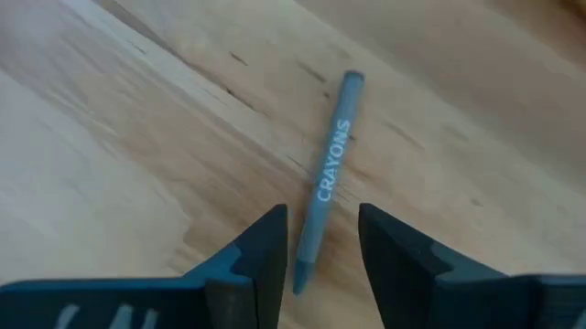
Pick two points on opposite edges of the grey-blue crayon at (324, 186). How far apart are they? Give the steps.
Physical size ≈ 9.3 cm
Endpoints: (295, 294), (356, 72)
Apparent size = √((356 - 295)² + (294 - 72)²) = 230 px
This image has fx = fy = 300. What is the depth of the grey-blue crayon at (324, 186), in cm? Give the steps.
Distance from the camera = focal length × physical size / apparent size = 300 × 9.3 / 230 = 12.1 cm
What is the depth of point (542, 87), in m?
0.126
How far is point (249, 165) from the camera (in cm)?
12.3
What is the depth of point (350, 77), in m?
0.121
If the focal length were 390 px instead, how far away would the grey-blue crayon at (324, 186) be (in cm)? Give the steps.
Distance from the camera = focal length × physical size / apparent size = 390 × 9.3 / 230 = 15.8 cm
